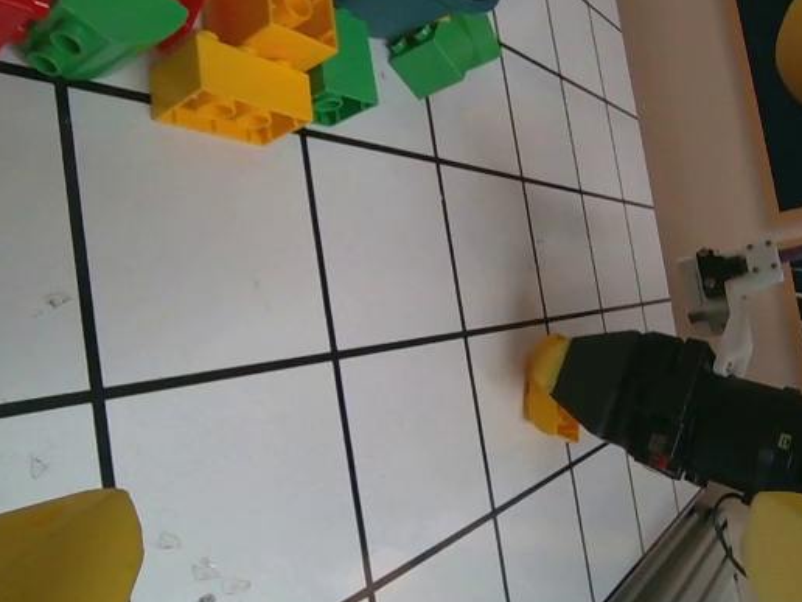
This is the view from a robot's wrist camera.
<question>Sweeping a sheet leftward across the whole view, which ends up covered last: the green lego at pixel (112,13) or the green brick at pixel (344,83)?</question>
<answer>the green lego</answer>
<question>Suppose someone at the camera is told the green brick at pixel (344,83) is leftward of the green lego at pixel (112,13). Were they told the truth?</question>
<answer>no</answer>
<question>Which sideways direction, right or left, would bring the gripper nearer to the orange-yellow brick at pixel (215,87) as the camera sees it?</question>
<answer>left</answer>
